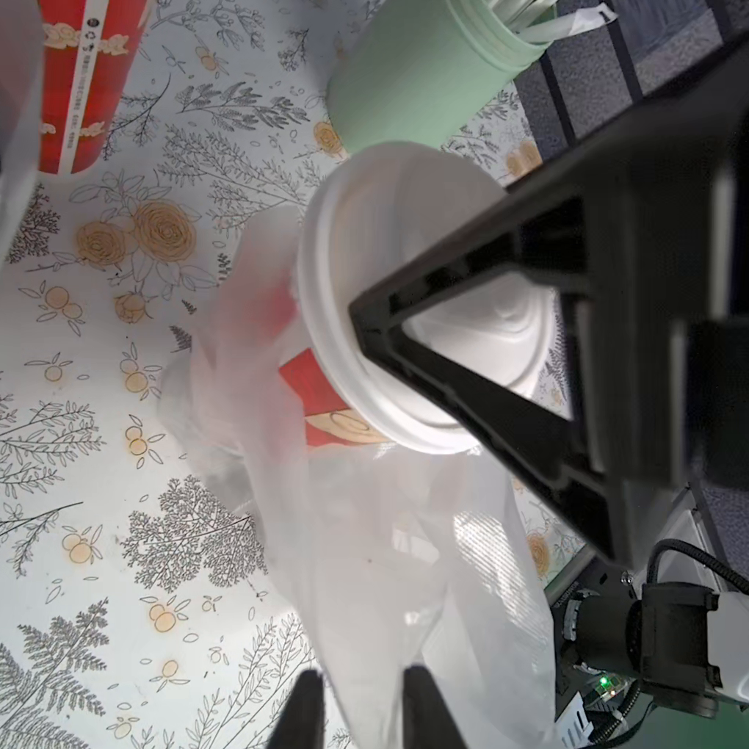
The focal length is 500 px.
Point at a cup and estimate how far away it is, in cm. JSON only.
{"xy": [435, 57], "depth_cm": 33.9}
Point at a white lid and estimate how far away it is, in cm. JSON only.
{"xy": [405, 192], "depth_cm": 13.4}
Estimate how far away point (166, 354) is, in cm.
31.4
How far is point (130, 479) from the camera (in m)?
0.289
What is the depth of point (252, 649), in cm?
31.1
